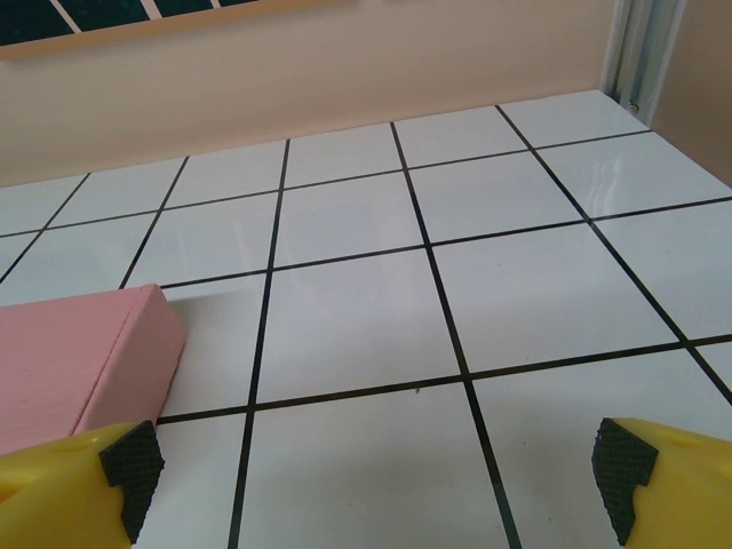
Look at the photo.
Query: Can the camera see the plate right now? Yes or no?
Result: No.
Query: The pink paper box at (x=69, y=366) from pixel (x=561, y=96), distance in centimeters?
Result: 43.6 cm.
